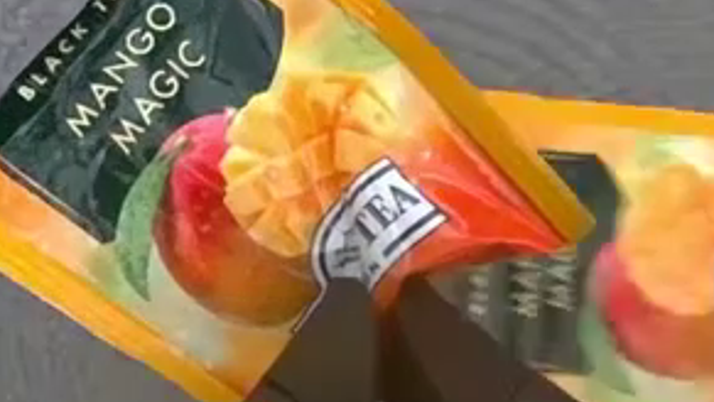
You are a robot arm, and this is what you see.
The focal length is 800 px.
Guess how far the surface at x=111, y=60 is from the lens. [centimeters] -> 11.4
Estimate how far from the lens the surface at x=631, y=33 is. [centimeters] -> 16.9
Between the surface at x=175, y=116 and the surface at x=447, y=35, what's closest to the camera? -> surface at x=175, y=116
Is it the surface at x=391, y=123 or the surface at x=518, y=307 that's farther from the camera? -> surface at x=518, y=307
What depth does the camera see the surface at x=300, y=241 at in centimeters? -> 10.9
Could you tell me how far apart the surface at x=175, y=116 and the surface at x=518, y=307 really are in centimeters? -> 7.9
